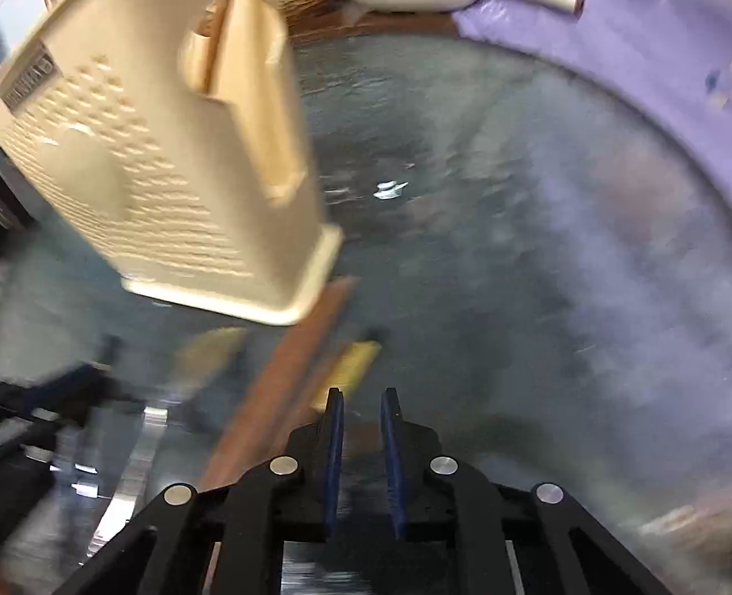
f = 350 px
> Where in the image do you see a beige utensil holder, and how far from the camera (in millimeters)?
(162,181), 83 mm
